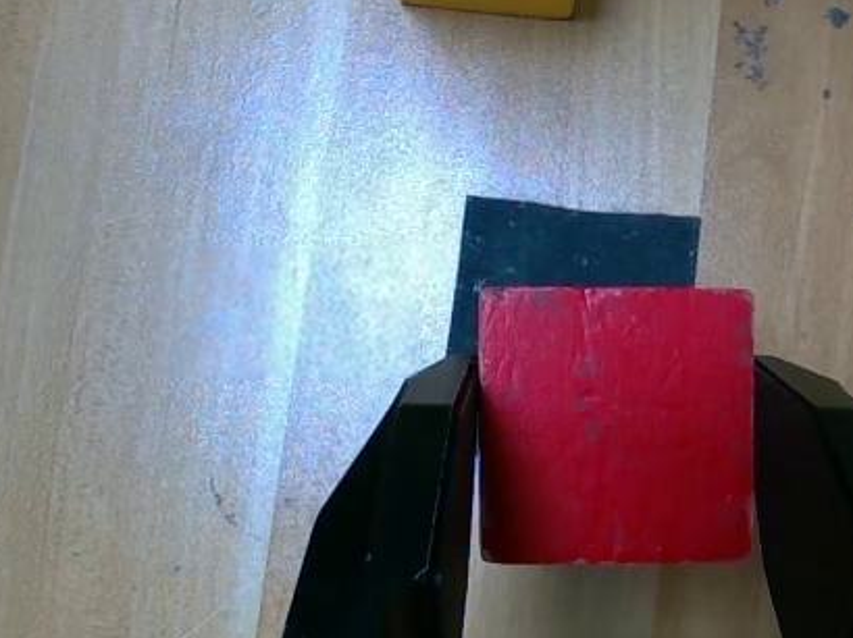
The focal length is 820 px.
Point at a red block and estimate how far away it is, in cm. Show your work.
Position in the image: (616, 422)
Opposite edges: (616, 287), (616, 564)
Size in pixels = 564 - 287 = 277 px
Real size: about 4.1 cm
Depth = focal length * real size / size in pixels = 820 * 4.1 / 277 = 12.1 cm
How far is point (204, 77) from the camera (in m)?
0.181
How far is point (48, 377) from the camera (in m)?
0.173
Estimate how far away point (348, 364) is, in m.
0.172
